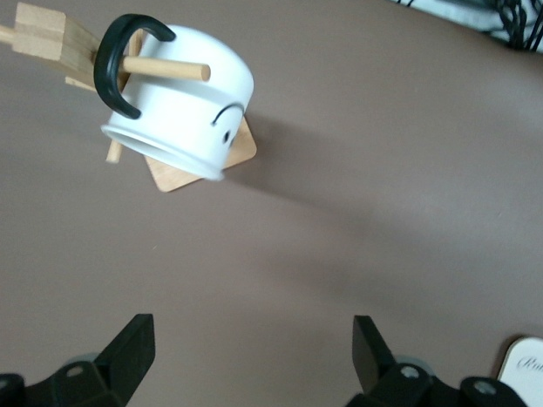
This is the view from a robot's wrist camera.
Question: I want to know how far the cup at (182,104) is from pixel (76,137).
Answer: 0.383 metres.

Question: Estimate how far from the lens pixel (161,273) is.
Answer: 0.533 metres.

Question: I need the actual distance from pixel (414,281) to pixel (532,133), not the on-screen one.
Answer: 0.290 metres.

